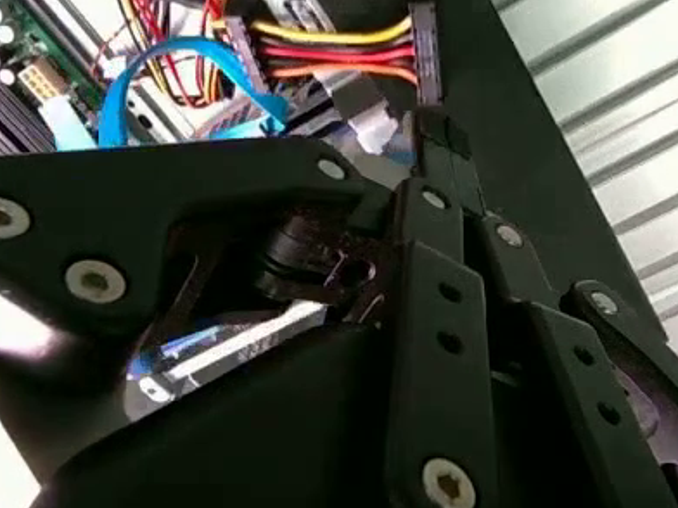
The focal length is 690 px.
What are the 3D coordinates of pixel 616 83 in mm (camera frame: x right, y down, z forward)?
(148, -90, 349)

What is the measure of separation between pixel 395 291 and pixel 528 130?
106 millimetres

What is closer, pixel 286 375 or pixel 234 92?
pixel 286 375

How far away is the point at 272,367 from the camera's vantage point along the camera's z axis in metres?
0.080

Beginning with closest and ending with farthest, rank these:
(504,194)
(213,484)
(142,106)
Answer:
(213,484)
(504,194)
(142,106)

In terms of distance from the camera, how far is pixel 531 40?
33.8cm

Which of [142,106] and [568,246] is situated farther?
[142,106]

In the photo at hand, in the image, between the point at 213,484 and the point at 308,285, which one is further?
the point at 308,285

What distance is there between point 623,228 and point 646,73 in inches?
3.85

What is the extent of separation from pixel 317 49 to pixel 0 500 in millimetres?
125

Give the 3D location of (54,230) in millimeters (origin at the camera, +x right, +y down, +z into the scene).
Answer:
(-31, -3, 77)

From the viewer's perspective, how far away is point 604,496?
0.073 metres

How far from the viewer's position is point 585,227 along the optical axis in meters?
0.196

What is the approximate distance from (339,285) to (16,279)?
5.7cm

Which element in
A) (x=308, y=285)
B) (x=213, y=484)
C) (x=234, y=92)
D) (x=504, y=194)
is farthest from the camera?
(x=234, y=92)

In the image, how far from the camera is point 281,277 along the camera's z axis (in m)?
0.113

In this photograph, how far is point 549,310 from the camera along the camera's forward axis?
0.102 metres

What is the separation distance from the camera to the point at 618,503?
7.2 cm

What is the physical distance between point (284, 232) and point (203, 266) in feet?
0.048

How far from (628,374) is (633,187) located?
0.998ft

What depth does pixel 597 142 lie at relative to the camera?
1.212ft

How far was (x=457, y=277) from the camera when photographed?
9.8cm

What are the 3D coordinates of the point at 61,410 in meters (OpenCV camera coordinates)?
(-0.028, 0.016, 0.073)
